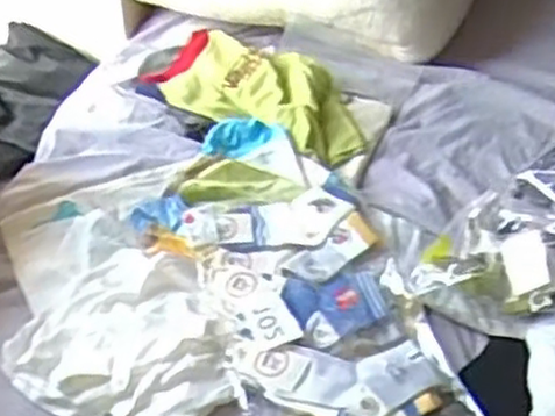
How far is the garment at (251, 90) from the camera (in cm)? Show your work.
Endpoints: (141, 74), (355, 156)
Physical size: about 34.2 cm
Size in pixels = sqrt((355 - 141)^2 + (156 - 74)^2) = 229 px
Focal length: about 880 px
Depth = focal length * physical size / size in pixels = 880 * 34.2 / 229 = 131.4 cm
